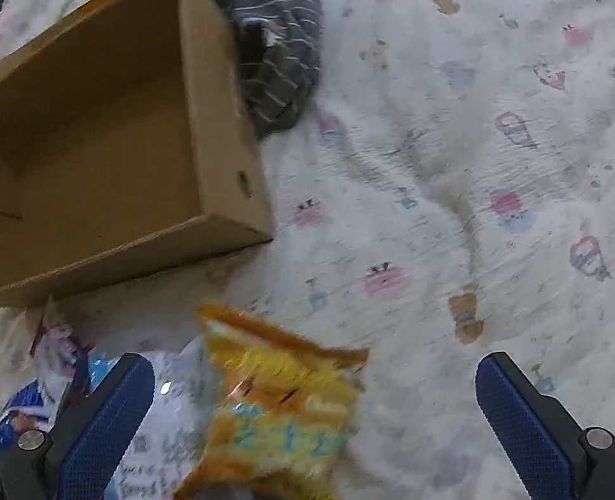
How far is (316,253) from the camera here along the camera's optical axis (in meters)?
0.24

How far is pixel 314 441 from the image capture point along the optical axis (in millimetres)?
157

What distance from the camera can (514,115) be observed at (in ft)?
0.72

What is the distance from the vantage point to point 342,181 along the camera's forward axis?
261 millimetres

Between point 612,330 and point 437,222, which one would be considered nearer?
point 612,330

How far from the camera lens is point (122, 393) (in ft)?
0.29

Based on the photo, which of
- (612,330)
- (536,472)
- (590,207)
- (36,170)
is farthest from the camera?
(36,170)

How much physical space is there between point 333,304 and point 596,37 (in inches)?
11.53

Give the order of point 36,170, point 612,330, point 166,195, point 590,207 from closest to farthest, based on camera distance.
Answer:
point 612,330 < point 590,207 < point 166,195 < point 36,170

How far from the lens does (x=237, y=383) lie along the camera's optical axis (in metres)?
0.16

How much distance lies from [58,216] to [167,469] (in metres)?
0.27

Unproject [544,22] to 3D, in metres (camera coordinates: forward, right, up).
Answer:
(0.232, 0.188, 0.181)

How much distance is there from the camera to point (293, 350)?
0.18 meters

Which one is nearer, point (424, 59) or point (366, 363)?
point (366, 363)

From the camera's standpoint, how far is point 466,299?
198 millimetres

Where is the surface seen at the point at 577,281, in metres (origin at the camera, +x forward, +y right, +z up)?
(0.175, 0.145, -0.017)

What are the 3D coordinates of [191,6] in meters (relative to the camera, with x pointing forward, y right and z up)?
(0.203, -0.073, 0.151)

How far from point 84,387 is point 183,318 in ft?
0.29

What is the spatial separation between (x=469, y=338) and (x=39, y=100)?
39.3 centimetres

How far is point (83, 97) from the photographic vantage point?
1.001ft

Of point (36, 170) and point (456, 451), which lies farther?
point (36, 170)

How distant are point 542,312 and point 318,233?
14.3 cm

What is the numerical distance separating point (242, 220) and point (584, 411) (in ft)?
0.69
